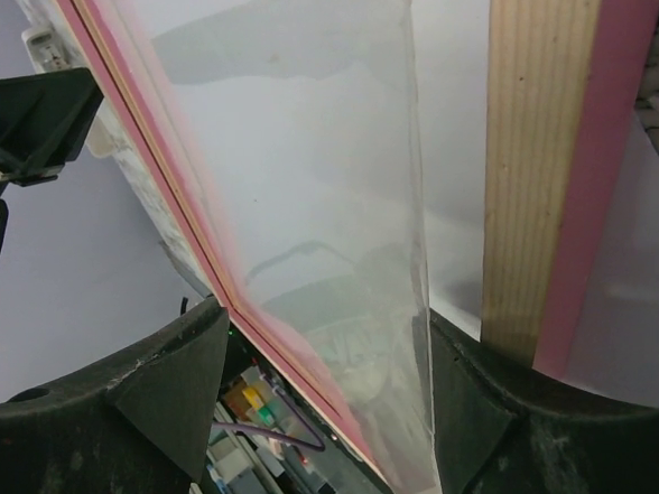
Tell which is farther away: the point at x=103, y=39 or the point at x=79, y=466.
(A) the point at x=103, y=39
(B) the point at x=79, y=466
A
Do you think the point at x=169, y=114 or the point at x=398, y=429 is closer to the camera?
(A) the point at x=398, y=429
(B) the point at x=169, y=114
A
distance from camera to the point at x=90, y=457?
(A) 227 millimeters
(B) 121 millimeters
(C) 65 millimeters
C
